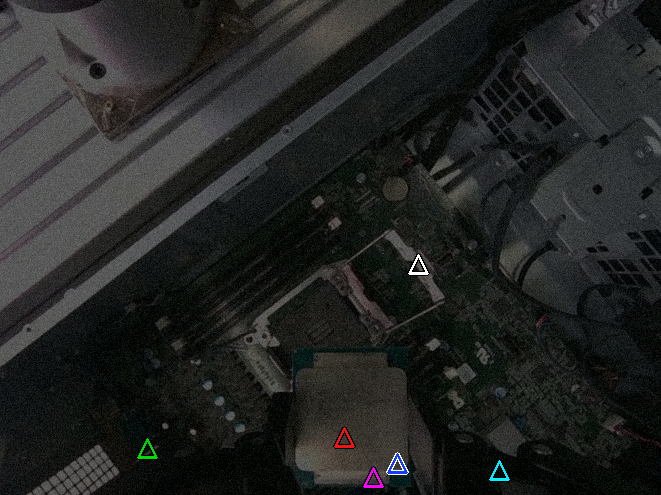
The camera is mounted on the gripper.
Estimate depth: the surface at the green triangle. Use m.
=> 0.302
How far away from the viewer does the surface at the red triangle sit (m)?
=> 0.153
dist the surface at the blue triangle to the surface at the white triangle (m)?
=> 0.184
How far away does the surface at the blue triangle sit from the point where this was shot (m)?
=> 0.153
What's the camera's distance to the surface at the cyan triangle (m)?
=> 0.106
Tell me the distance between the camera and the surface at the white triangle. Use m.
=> 0.318
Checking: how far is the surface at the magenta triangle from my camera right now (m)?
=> 0.153
